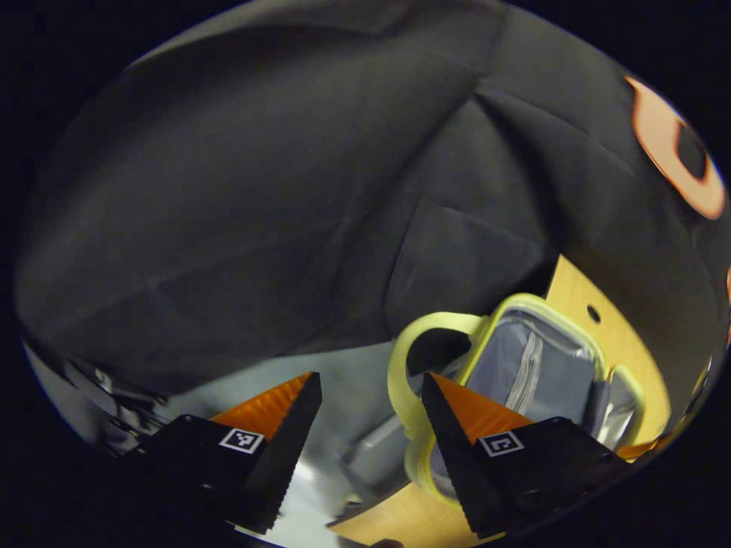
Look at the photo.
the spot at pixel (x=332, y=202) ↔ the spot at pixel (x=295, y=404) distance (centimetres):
37.8
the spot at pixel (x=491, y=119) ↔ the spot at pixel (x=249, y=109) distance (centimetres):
44.5
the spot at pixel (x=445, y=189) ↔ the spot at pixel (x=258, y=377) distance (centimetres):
81.3
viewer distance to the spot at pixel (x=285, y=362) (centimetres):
73.1
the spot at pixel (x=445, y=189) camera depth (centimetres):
49.9
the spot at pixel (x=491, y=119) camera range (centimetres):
35.3
